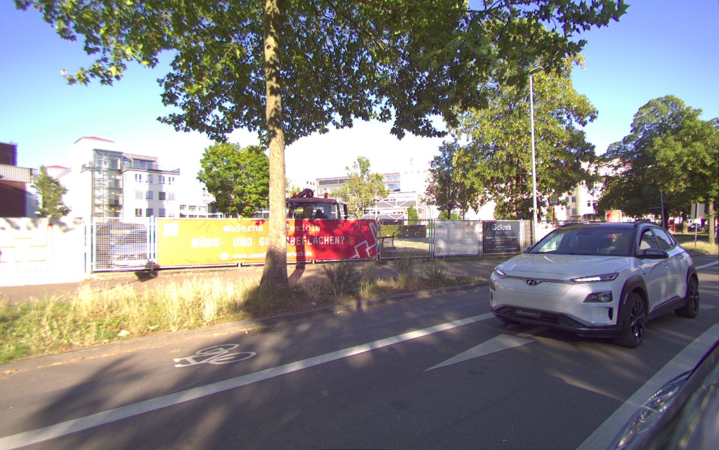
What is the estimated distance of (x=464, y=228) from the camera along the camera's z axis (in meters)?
16.0

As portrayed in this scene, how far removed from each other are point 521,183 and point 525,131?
3189 millimetres

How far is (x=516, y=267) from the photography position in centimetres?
524

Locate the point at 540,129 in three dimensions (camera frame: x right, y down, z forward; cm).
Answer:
(974, -458, 1950)

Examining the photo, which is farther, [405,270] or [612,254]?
[405,270]

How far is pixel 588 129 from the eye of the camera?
66.2 feet

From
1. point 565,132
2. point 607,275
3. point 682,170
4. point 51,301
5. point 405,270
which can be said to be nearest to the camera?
point 607,275

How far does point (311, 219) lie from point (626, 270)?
10.0 meters

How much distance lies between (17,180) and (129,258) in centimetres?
1616

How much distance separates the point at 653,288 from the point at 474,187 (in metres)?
19.3

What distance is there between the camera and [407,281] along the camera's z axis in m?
9.07

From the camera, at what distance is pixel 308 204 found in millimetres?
15604

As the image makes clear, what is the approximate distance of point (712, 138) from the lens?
24298 millimetres

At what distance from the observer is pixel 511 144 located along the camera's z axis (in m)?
19.6

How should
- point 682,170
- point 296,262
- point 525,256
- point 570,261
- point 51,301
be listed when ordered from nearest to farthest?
point 570,261 → point 525,256 → point 51,301 → point 296,262 → point 682,170

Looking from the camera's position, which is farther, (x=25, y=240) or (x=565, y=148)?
(x=565, y=148)

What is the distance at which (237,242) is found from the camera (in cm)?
1226

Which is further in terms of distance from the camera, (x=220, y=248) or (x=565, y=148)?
(x=565, y=148)

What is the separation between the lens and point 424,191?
32.3 m

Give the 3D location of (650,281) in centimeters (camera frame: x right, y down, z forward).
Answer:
(386, 77, 485)

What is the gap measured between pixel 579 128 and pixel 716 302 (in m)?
15.5

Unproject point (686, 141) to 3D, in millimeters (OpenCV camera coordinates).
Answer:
(24527, -5653, 27436)

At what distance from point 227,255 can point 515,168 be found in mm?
16436
